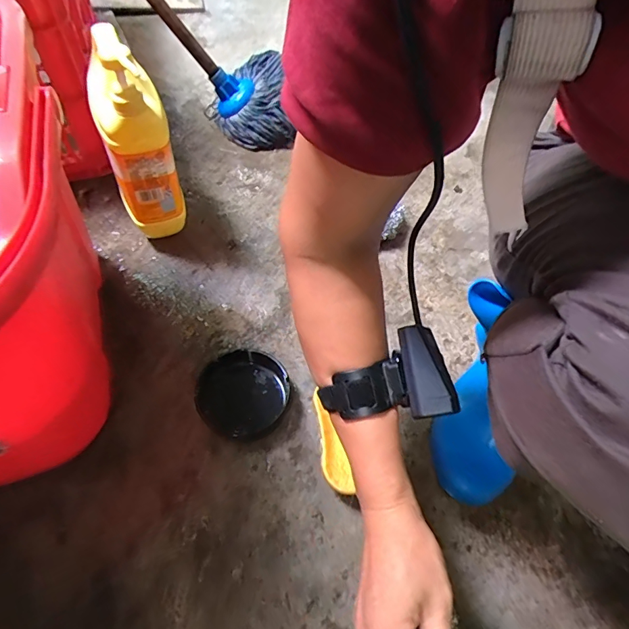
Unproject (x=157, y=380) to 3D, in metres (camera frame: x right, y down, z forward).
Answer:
(-0.181, 0.076, 0.507)

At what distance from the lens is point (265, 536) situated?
42.8 centimetres

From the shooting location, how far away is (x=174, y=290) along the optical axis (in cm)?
58.5

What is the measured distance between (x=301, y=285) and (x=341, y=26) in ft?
0.594

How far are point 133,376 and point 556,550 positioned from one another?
483mm

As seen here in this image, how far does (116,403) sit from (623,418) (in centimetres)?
46.7

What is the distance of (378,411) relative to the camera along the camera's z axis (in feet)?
1.057

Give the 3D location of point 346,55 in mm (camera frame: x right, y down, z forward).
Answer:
(13, -105, 177)

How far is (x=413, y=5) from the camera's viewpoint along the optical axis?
15.3cm

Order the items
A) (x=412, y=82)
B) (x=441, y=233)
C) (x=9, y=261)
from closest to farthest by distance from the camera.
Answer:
(x=412, y=82) < (x=9, y=261) < (x=441, y=233)

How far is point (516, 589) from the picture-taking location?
0.418 m

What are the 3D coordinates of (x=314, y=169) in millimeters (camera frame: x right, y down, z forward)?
(0, -89, 267)

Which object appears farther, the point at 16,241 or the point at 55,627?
the point at 55,627

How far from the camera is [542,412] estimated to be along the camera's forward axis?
0.202 metres

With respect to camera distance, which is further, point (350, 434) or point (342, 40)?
point (350, 434)

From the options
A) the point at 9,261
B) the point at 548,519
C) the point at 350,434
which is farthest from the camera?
the point at 548,519

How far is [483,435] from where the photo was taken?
45.8 centimetres

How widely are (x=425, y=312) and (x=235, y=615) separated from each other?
1.315ft

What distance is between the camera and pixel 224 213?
668 millimetres

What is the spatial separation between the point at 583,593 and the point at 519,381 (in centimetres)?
34.3

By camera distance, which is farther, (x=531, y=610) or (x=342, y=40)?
(x=531, y=610)

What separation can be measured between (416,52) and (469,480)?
411 mm

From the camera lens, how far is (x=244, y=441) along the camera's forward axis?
476 mm
